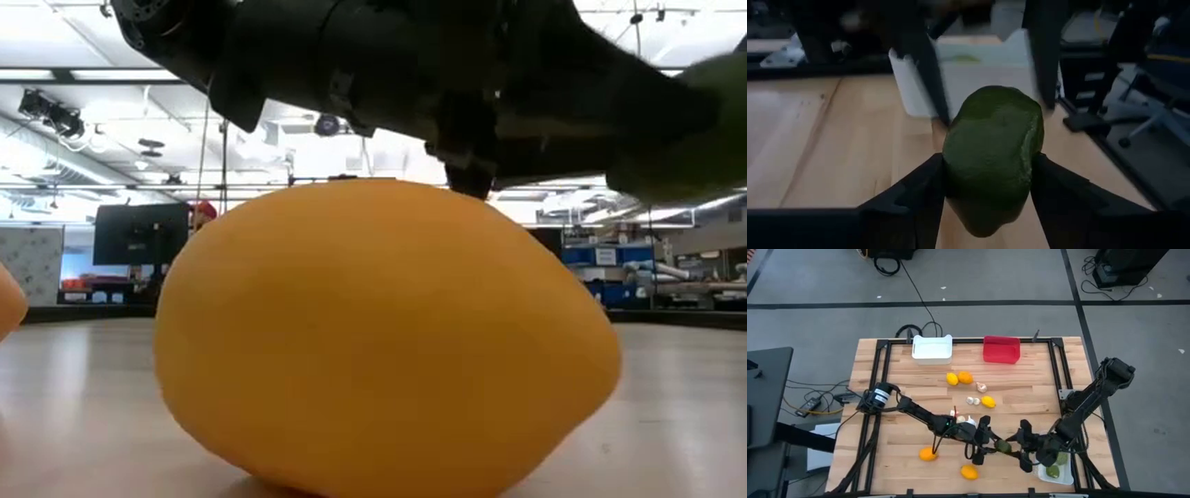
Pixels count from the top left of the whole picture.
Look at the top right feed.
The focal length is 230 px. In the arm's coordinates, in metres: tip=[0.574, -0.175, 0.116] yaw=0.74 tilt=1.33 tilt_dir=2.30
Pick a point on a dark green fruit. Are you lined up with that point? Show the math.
Dark green fruit: pixel (992, 155)
Going straight down, the gripper lands at: (990, 165)
Error right in the image ~ -0.002 m
Error up in the image ~ -0.009 m (measured parallel to the ground, though from here the point appears above the landing spot)
Image right, in the arm's axes = (cos(yaw), sin(yaw)) = (cos(0.74), sin(0.74)) = (0.738, 0.674)
Image up, in the arm's axes = (-sin(yaw), cos(yaw)) = (-0.674, 0.738)
Move = error right * image right + error up * image up = -0.002 * (0.738, 0.674) + (-0.009) * (-0.674, 0.738) = (0.005, -0.008) m
Target = tip + move = (0.574, -0.175) + (0.005, -0.008) = (0.579, -0.183) m
Length of the move = sqrt(0.005**2 + (-0.008)**2) = 0.009 m
Lined up (within 0.02 m)? 0.009 < 0.02, so yes
